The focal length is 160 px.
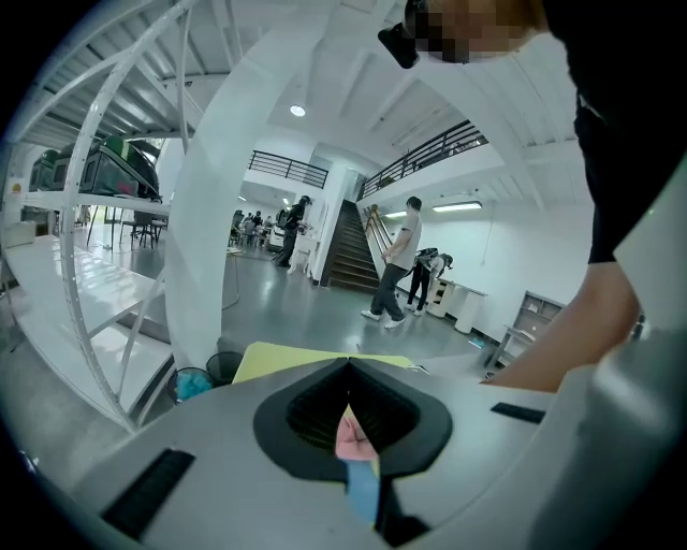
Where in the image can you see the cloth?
(350, 435)

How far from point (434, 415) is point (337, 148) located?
645.1 centimetres

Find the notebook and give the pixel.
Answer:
(364,490)

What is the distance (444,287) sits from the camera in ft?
9.45

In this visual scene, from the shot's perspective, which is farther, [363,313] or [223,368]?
[363,313]

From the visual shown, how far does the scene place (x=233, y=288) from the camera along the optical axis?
5.248ft

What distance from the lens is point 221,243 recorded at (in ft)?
2.35

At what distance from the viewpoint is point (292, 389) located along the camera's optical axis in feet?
0.21

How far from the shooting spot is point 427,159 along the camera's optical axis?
2.84 meters

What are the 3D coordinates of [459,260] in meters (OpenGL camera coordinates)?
(2.353, 0.393, -2.982)

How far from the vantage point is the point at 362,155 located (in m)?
4.70

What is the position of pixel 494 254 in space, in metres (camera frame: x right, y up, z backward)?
(2.692, 0.463, -2.357)

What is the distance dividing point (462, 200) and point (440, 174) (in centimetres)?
91.7

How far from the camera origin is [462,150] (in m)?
1.96

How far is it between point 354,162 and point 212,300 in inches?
236.16

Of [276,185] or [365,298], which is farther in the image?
[276,185]

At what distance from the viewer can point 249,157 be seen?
681 millimetres

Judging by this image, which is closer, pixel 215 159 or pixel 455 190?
pixel 215 159

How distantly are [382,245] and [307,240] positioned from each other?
1831 millimetres
